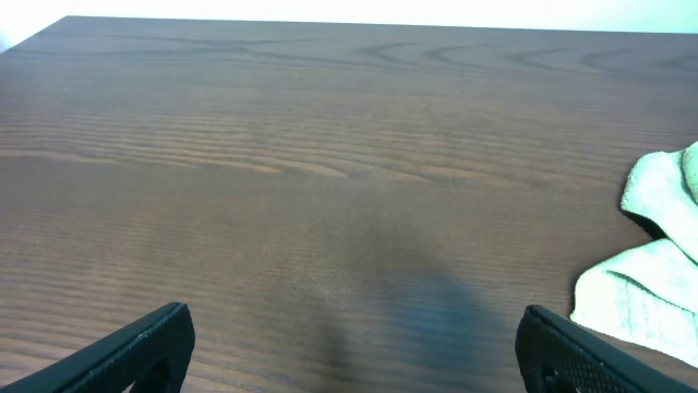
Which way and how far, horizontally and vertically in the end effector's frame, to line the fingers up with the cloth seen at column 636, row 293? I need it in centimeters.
19.4 to the right and 9.1 down
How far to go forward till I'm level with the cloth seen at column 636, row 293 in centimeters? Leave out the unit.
11.5
